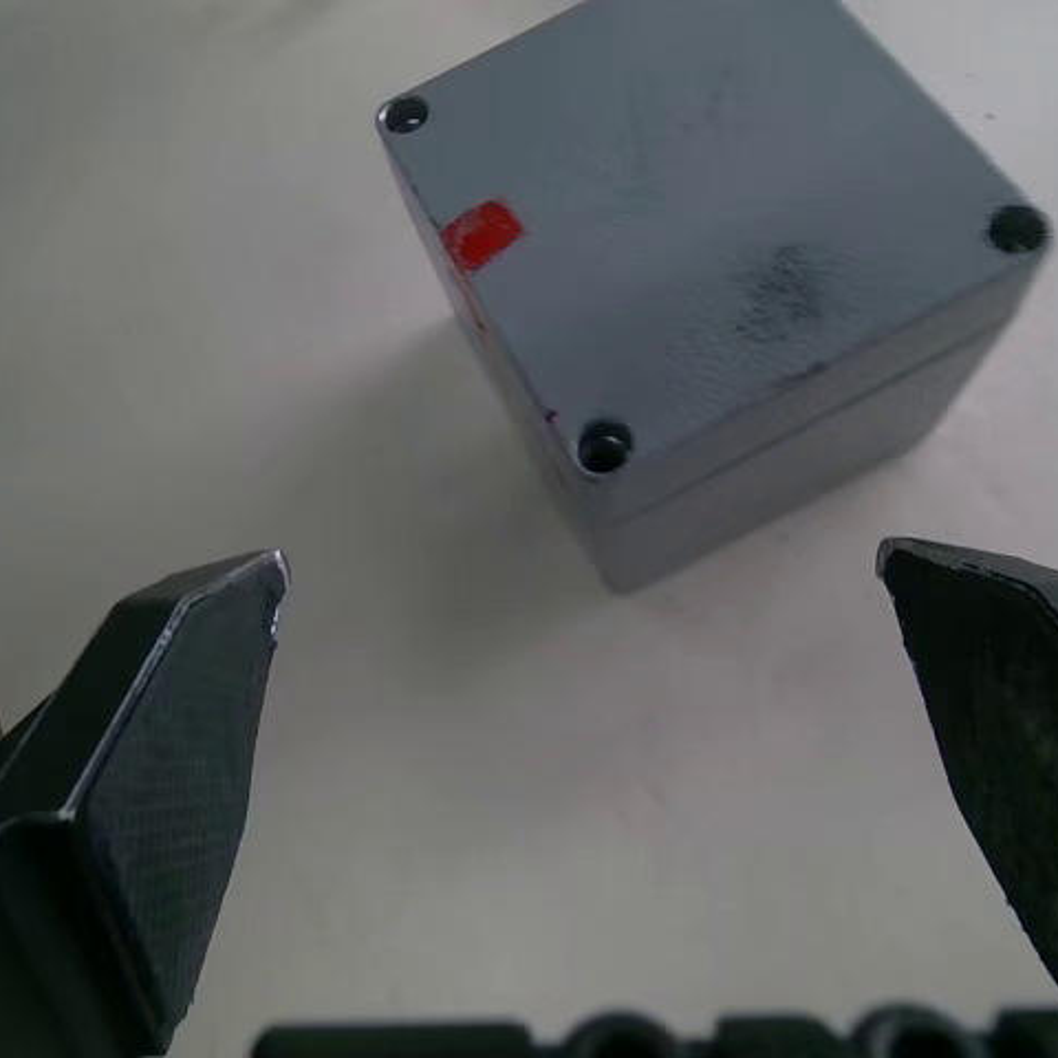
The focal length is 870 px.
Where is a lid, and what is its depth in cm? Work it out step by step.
Pixel: (702, 201)
Edges: (482, 323), (923, 95)
Size in pixels = √((923 - 482)² + (323 - 95)²) = 496 px
Actual size ≈ 6.6 cm
Distance from the camera = focal length · actual size / size in pixels = 870 · 6.6 / 496 = 11.6 cm
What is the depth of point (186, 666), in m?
0.074
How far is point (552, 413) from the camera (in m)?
0.110
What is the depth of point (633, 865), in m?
0.139
